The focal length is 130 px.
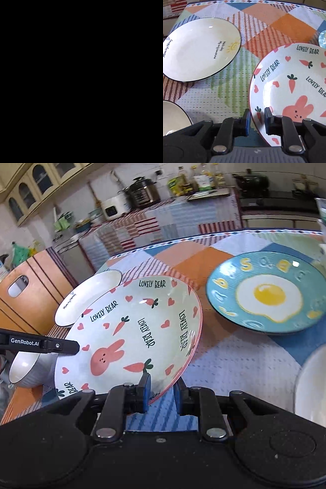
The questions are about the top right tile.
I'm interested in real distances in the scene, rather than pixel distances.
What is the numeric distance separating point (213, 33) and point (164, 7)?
123.5 cm

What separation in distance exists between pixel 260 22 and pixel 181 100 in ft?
1.018

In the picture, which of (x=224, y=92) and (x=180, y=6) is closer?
(x=224, y=92)

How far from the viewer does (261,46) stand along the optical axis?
0.311 metres

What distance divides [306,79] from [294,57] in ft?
0.142

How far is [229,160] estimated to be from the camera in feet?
0.172

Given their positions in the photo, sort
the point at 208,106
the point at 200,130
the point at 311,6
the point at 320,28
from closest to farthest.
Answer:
the point at 200,130 < the point at 208,106 < the point at 320,28 < the point at 311,6

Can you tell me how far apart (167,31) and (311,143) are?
1699 mm

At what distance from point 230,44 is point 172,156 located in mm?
274

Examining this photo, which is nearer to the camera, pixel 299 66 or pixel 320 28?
pixel 299 66

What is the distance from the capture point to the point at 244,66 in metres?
0.279

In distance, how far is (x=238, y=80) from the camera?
26.2 cm

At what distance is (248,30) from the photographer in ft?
1.124

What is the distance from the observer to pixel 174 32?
11.55 inches

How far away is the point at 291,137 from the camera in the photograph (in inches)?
2.76

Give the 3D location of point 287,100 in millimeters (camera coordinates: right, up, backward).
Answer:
(66, -29, -188)

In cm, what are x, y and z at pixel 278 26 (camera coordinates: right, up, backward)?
(10.2, 16.7, -35.8)

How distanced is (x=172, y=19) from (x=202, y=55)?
129.3cm

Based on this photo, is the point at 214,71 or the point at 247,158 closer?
the point at 247,158

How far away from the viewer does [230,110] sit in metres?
0.229

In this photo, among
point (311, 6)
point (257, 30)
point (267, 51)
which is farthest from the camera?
point (311, 6)

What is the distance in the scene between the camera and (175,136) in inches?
2.58

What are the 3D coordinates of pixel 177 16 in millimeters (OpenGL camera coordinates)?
(-752, 698, -1141)
